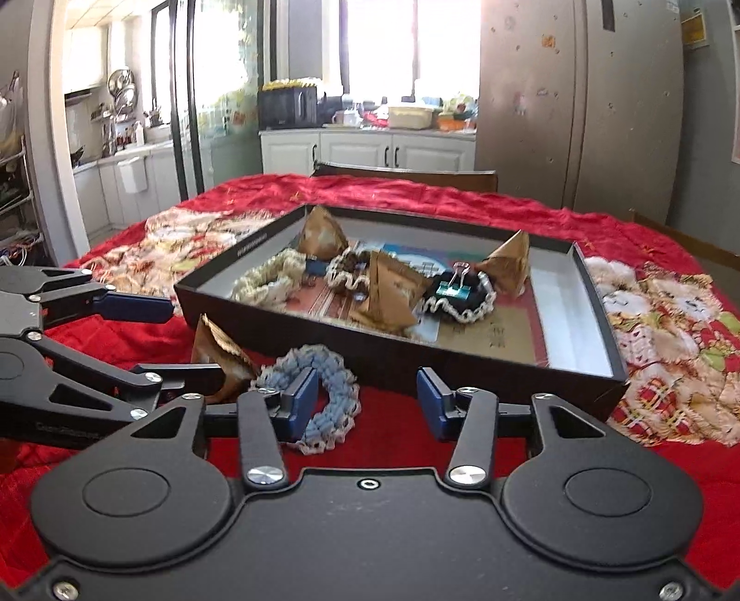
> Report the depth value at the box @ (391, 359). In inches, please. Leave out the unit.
7.5
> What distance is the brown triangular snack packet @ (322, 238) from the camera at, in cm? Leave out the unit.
32.8
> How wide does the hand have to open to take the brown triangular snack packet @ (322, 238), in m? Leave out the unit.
0.048
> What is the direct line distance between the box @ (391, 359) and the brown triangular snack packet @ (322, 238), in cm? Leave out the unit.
17.2
